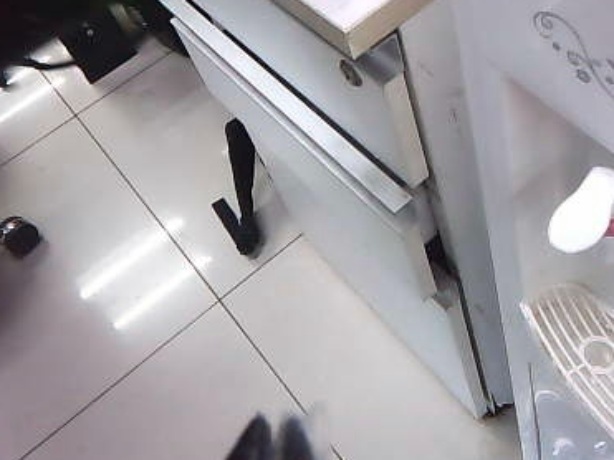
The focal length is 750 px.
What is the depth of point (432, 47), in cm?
50.9
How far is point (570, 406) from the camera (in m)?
0.49
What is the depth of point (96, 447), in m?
1.15
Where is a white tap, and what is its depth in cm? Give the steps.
Pixel: (580, 224)
Edge pixels: (571, 194), (607, 225)
Apparent size = √((607 − 571)² + (225 − 194)²) = 48 px
Real size ≈ 1.8 cm
Depth = focal length × real size / apparent size = 750 × 1.8 / 48 = 28.1 cm
